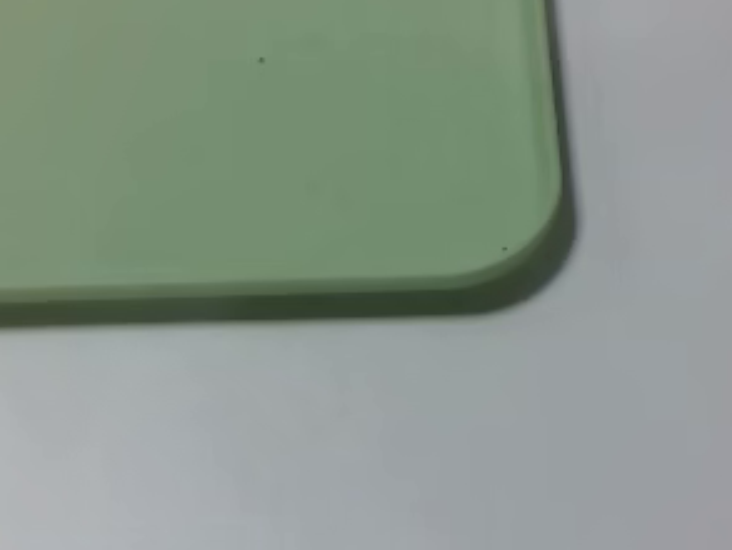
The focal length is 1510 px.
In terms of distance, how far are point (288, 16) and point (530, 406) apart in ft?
0.490

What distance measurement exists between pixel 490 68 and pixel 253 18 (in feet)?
0.245

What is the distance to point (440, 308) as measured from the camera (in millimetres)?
409

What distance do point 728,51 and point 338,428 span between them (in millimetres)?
167

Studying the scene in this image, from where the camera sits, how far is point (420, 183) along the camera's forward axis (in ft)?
1.409

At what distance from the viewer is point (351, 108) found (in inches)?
17.50

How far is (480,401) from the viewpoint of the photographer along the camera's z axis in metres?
0.394

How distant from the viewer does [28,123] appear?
0.446 m

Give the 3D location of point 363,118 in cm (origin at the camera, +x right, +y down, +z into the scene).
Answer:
(-0.1, -4.6, 44.3)

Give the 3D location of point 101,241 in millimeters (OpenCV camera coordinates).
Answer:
(-74, -9, 423)

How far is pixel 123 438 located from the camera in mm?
393

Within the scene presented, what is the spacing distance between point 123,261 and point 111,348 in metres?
0.027

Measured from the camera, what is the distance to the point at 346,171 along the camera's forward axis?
0.433 meters

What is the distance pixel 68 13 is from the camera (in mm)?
468

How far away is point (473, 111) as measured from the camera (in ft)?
1.451

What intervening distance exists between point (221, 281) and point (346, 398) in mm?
46

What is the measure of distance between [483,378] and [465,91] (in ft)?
0.310

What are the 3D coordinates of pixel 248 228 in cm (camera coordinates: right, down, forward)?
(-3.3, -1.3, 42.3)
